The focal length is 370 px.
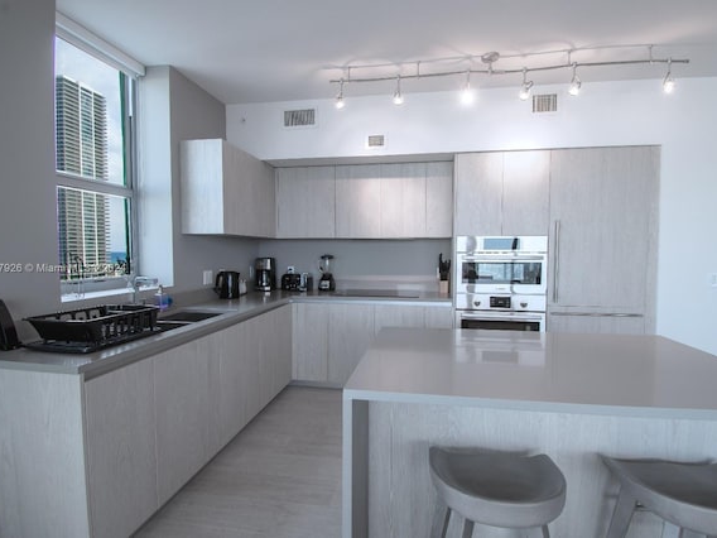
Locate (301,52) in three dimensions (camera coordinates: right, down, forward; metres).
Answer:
(-0.40, -1.51, 2.61)

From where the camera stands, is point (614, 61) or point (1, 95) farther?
point (614, 61)

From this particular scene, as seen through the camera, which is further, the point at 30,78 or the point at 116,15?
the point at 116,15

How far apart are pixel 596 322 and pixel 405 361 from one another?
2.40m

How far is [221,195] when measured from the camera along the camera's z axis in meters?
2.87

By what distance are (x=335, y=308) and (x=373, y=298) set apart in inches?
14.4

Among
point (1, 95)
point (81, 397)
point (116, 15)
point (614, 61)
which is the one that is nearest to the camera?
point (81, 397)

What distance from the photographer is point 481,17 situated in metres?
2.17

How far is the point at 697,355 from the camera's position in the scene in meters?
1.56

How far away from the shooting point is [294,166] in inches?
149

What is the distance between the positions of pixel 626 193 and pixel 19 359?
3952 millimetres

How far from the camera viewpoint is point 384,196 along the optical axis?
3639 millimetres

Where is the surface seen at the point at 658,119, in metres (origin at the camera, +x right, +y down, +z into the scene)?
(2.43, -1.21, 2.95)

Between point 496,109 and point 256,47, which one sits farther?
point 496,109

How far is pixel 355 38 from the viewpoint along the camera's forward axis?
2427 mm

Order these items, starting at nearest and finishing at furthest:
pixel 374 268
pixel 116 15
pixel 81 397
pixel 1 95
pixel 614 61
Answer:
pixel 81 397 → pixel 1 95 → pixel 116 15 → pixel 614 61 → pixel 374 268

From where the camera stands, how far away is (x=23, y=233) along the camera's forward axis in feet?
5.91

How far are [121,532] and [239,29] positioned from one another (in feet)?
8.89

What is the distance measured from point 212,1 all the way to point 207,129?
134 centimetres

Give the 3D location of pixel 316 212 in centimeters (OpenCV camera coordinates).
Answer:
(-42, -57, 377)

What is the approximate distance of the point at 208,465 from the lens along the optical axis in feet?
7.68

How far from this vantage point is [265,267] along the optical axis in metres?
3.96

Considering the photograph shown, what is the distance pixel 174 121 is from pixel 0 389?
206 centimetres
